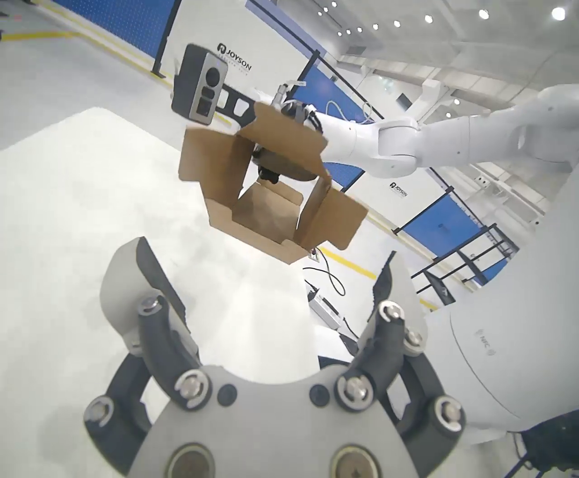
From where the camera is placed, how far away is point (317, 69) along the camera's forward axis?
2382 millimetres

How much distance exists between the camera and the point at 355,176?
10.986 feet

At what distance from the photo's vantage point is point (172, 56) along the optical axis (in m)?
2.274

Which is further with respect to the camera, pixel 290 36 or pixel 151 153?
pixel 290 36

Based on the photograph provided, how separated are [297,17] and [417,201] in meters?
5.196

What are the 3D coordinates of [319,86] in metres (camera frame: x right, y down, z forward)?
(0.503, -1.848, 2.495)

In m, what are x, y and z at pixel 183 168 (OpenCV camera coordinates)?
(-0.060, -0.048, 0.138)

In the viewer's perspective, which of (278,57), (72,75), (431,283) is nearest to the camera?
(72,75)

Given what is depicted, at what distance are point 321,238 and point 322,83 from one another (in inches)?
118.56

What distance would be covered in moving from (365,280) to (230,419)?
2.286 metres

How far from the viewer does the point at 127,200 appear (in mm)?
371

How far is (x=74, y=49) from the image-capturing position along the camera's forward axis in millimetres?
1747

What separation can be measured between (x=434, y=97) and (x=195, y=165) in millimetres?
6501

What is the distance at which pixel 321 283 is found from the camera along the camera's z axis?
1.671 meters

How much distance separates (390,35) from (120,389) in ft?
23.013

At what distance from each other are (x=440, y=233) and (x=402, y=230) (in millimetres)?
720

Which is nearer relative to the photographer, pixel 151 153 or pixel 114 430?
pixel 114 430

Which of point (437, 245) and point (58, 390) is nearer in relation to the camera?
point (58, 390)

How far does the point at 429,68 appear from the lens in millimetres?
4583

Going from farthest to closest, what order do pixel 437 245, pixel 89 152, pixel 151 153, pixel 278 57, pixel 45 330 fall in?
pixel 437 245, pixel 278 57, pixel 151 153, pixel 89 152, pixel 45 330

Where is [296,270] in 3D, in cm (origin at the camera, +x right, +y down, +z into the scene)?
(5.0, 7.0, 55.4)

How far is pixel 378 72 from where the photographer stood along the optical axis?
5.088 m

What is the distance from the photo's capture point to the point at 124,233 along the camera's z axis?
33.1cm
